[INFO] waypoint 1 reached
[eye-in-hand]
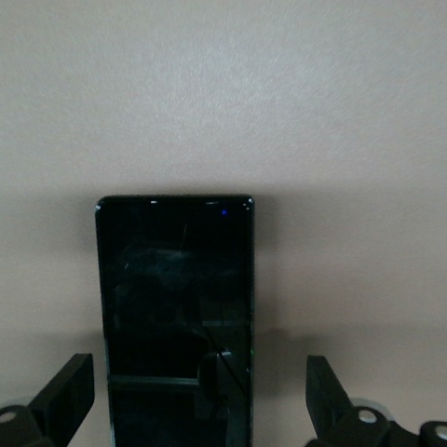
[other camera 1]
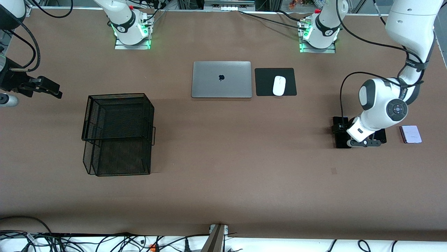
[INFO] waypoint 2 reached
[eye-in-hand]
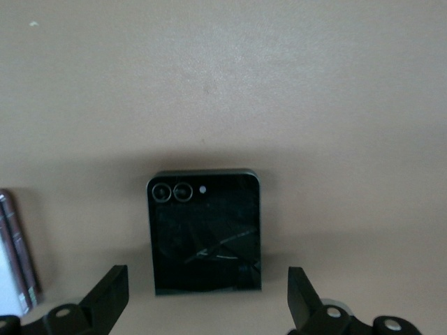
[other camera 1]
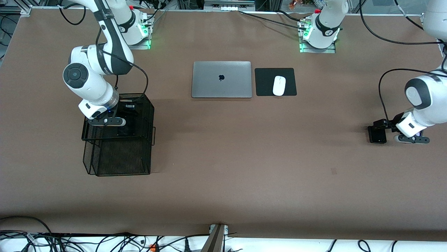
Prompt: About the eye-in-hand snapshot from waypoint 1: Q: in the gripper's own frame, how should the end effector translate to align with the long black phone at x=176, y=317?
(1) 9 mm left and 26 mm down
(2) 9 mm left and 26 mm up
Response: 2

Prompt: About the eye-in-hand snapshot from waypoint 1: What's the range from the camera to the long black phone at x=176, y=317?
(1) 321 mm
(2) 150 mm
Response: 2

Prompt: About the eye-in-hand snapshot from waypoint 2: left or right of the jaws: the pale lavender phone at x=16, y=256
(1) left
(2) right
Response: 1

